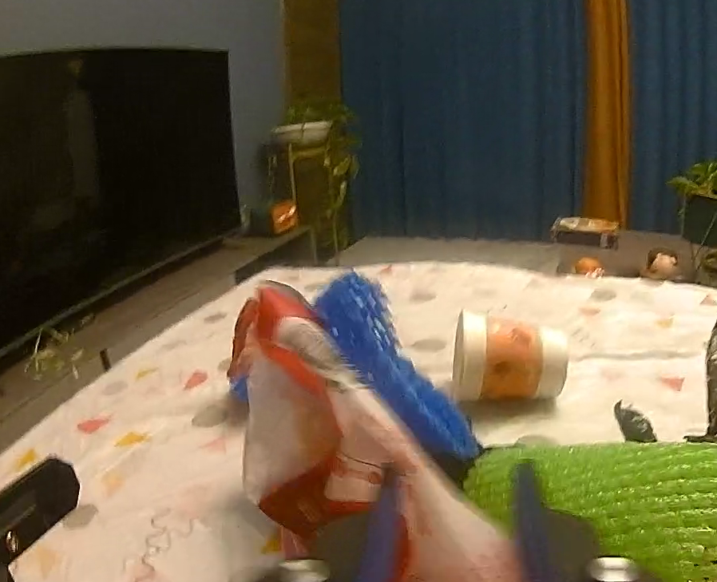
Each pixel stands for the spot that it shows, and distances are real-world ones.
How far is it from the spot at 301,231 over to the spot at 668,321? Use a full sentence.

A string stretched from the spot at 301,231 to the spot at 668,321 would measure 6.3 feet.

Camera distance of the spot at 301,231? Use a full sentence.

From the lens, the spot at 301,231 is about 7.4 feet away.

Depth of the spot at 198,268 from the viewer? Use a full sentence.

The spot at 198,268 lies at roughly 6.2 feet from the camera.

